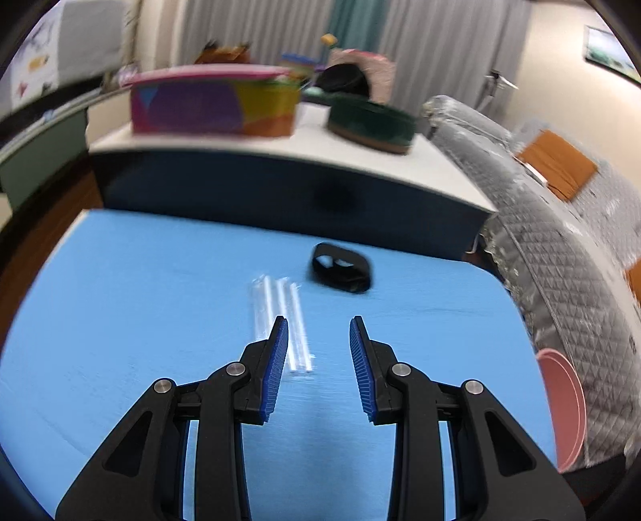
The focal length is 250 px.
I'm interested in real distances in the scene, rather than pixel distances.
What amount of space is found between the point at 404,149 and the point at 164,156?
0.32 m

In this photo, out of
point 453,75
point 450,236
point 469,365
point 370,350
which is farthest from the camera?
point 453,75

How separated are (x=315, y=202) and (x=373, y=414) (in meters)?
0.24

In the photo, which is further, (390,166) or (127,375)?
(390,166)

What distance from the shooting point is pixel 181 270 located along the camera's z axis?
0.745 ft

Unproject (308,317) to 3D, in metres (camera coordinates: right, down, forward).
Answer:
(-0.012, 0.052, 0.225)

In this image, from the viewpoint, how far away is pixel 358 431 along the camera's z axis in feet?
0.52

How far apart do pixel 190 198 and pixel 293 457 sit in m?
0.29

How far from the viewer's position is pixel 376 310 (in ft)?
0.80

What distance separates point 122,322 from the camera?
169mm

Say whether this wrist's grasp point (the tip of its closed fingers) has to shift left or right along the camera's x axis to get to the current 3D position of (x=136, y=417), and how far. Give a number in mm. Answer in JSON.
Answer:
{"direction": "left", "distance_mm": 54}

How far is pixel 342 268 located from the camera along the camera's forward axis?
9.52 inches

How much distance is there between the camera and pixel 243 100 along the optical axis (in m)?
0.22

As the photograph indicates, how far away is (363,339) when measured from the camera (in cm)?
9.8

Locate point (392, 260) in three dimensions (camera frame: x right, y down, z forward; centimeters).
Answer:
(9.1, -0.1, 30.6)

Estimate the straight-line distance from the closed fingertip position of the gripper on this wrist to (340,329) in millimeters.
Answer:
97

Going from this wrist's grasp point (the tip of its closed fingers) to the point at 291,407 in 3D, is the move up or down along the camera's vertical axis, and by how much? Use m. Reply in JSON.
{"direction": "down", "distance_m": 0.076}

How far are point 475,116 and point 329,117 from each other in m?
1.61

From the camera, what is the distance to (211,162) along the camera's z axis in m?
0.24

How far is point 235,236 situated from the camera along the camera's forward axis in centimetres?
27.7

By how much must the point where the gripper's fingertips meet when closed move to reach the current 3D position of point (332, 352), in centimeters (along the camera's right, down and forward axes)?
(1.0, 4.4, 7.4)

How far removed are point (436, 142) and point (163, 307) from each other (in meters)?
1.64

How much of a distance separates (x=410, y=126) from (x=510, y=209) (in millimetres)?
735

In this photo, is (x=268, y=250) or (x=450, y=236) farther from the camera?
(x=450, y=236)

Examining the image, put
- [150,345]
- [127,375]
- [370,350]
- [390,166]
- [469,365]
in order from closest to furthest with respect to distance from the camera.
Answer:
[370,350] → [127,375] → [150,345] → [469,365] → [390,166]

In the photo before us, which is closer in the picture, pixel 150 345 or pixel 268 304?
pixel 150 345

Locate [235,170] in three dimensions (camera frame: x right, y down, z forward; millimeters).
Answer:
(-94, -100, 248)
